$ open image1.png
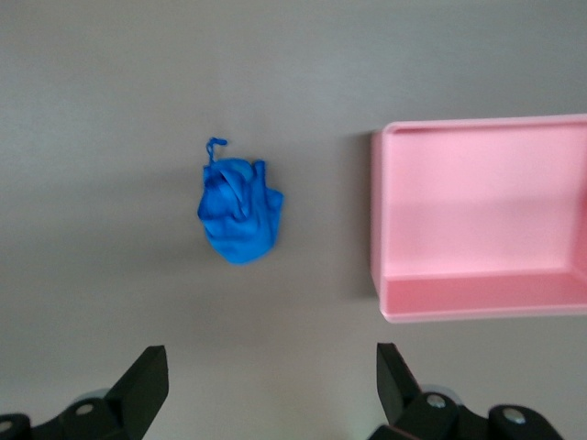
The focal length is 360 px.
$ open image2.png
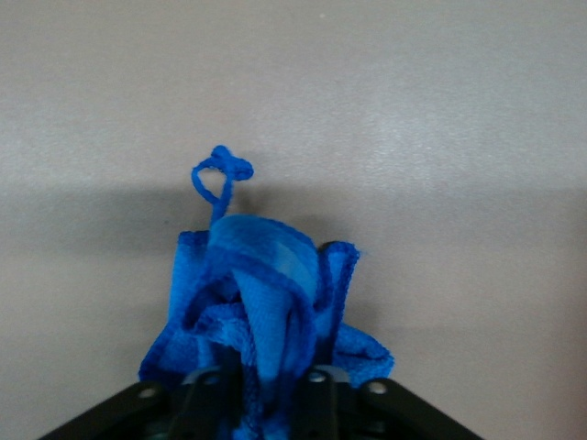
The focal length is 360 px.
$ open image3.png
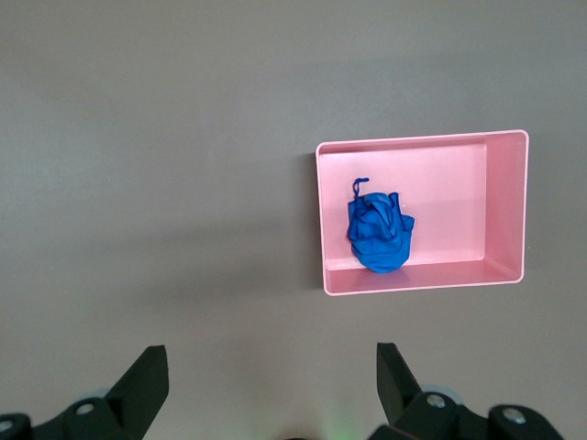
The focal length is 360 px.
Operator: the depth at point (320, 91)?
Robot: Roughly 607 millimetres.
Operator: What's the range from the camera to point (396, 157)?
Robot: Roughly 626 millimetres.
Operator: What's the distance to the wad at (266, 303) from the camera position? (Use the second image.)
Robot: Roughly 110 millimetres.
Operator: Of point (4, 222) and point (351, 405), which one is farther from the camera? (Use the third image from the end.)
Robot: Point (351, 405).
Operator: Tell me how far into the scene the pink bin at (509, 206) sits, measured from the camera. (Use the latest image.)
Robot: Roughly 580 millimetres.
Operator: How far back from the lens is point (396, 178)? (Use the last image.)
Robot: Roughly 633 millimetres.
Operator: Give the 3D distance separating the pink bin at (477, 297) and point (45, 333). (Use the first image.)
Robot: Roughly 654 millimetres.
